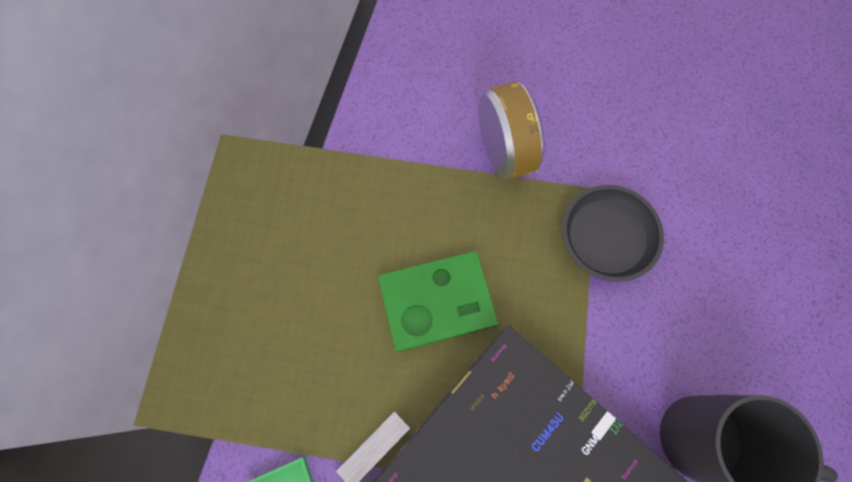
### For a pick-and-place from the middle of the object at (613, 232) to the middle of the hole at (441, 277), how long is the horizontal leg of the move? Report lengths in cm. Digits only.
17

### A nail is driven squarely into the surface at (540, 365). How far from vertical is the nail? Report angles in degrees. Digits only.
0

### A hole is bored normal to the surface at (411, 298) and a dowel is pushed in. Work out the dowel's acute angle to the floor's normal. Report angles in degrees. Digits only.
0

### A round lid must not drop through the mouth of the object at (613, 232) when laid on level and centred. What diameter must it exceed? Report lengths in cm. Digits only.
9

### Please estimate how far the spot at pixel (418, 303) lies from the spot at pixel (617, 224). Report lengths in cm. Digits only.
21

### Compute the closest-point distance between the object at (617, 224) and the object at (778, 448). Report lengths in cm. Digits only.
11

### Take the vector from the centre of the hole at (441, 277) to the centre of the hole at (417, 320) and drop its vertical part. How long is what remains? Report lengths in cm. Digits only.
5

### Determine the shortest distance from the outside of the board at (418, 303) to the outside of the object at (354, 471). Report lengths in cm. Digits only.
5

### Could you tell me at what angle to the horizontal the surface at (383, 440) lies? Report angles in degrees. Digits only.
0

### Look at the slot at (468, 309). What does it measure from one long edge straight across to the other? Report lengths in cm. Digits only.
1

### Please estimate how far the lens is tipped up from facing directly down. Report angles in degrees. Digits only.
16

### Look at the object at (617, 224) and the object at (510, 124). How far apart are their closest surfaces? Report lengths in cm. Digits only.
5

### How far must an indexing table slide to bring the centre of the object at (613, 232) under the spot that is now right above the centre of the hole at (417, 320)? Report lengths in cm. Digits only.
20

